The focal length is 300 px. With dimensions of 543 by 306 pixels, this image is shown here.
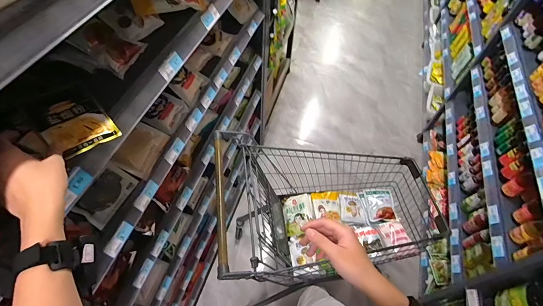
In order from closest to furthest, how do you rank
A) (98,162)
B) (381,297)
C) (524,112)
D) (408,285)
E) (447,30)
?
(381,297) → (98,162) → (524,112) → (408,285) → (447,30)

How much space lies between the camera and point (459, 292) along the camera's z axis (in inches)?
49.39

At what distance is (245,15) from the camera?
3.902 ft

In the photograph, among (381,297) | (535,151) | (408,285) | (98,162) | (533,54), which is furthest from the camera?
(408,285)

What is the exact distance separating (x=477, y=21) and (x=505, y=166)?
1115 millimetres

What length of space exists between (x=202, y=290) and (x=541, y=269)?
129.5 cm

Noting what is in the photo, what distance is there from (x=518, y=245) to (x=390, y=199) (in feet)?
1.461

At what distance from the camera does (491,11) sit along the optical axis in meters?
1.675

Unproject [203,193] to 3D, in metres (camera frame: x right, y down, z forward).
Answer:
(-0.273, 0.163, 1.202)

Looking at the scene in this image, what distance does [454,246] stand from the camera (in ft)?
4.373

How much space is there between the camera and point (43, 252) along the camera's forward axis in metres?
0.359

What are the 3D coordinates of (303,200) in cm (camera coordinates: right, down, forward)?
(14.4, 21.5, 133.9)

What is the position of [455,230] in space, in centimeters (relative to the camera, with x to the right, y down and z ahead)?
(83.8, 35.3, 135.6)

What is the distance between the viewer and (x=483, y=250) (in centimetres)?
112.3

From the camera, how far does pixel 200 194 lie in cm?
119.0

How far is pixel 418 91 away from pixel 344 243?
230.0 cm

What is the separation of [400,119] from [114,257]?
2.148 meters

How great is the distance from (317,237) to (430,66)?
2.315m

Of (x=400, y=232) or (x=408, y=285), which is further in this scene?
(x=408, y=285)

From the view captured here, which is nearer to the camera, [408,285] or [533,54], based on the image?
[533,54]

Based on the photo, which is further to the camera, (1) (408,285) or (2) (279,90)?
(2) (279,90)

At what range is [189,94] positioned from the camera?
882 millimetres

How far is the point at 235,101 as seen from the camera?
124.3 cm
